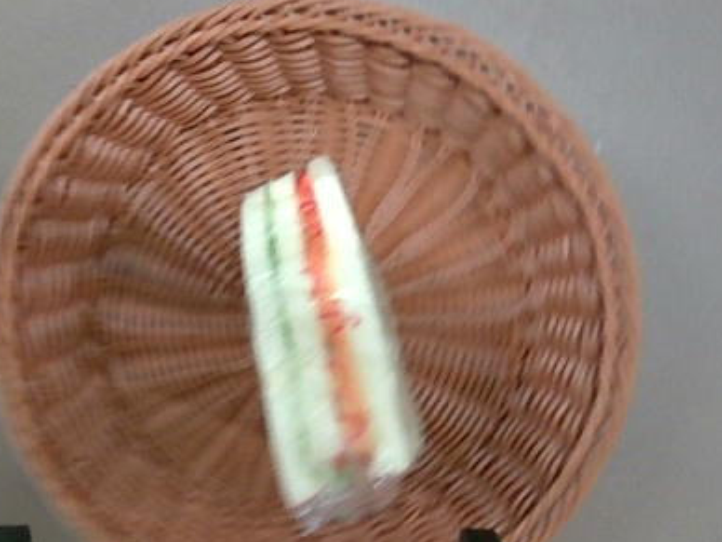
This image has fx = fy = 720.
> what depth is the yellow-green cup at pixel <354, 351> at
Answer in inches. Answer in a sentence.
No yellow-green cup in view, so I can't say.
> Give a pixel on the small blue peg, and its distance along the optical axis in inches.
The camera can't see the small blue peg from here.
